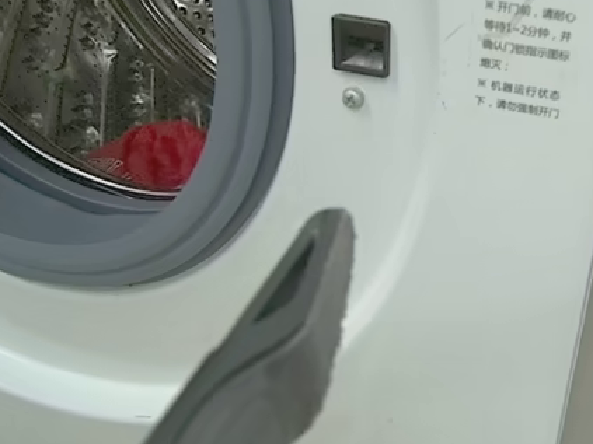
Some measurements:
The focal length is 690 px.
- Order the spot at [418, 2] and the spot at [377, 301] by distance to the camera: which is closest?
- the spot at [418, 2]
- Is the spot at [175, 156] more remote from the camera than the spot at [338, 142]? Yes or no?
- yes
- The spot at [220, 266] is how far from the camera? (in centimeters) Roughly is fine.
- approximately 37 cm
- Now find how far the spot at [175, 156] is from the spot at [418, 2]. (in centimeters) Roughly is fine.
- approximately 39 cm
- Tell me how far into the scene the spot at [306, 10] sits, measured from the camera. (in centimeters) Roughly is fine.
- approximately 27 cm
